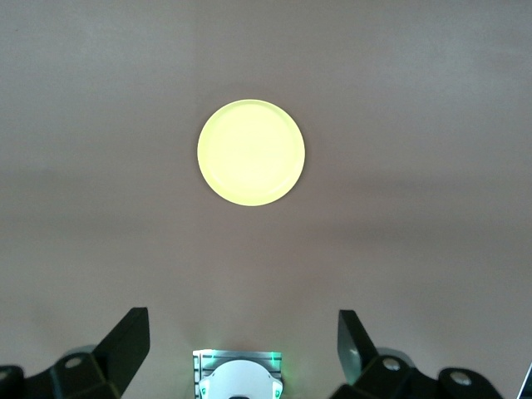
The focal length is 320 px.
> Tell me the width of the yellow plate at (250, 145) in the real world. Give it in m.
Something like 0.185 m.
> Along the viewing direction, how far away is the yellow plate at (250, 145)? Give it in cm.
It's roughly 56.2 cm from the lens.
